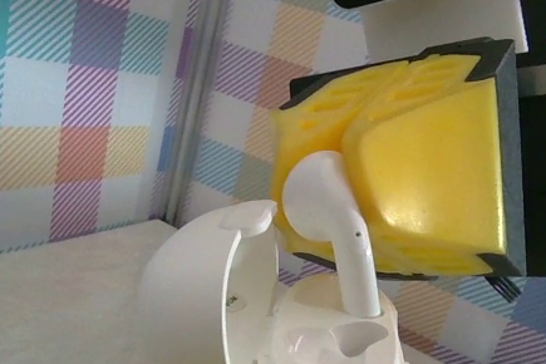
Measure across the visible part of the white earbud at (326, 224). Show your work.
True size ≈ 2.8 cm
Endpoints: (302, 160), (363, 317)
Apparent size = √((363 − 302)² + (317 − 160)²) = 168 px
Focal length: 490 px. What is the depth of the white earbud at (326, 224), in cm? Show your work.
Distance = focal length × true size ÷ apparent size = 490 × 2.8 ÷ 168 = 8.2 cm
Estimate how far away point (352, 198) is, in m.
0.081
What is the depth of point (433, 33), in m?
0.163
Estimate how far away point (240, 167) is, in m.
0.911
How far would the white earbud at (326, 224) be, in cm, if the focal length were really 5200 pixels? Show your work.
Distance = focal length × true size ÷ apparent size = 5200 × 2.8 ÷ 168 = 86.7 cm
